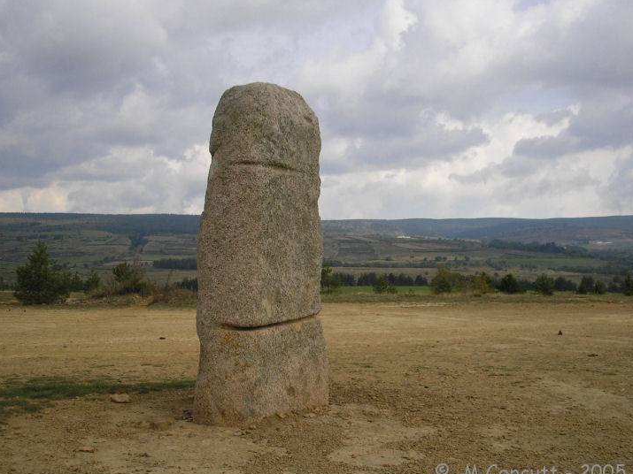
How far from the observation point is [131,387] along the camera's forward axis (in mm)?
9525

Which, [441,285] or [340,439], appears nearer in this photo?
[340,439]

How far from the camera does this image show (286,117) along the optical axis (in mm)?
7766

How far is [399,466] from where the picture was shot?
5.97 m

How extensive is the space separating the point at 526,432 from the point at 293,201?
427cm

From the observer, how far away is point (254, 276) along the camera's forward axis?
718 cm

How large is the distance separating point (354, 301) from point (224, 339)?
23.5m

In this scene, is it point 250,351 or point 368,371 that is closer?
point 250,351

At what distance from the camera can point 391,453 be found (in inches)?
251

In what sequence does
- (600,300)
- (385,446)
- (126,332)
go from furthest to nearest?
(600,300) → (126,332) → (385,446)

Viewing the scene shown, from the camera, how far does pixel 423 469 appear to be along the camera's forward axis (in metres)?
5.89

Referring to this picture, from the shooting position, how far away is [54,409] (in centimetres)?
789

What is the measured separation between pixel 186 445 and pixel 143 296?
2454 cm

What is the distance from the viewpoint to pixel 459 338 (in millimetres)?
16511

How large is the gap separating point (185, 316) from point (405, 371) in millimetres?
14542

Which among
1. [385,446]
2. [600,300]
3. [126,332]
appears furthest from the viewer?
[600,300]

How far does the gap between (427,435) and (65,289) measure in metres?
29.0

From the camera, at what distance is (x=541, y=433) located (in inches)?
276

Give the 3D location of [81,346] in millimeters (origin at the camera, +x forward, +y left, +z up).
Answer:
(15033, 6350, -2958)

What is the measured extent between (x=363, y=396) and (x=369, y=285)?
6313 cm

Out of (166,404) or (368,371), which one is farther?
(368,371)

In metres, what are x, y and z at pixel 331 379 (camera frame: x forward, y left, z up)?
(10.50, -0.28, -2.69)

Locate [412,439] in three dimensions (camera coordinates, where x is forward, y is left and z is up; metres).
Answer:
(6.83, -1.17, -2.48)
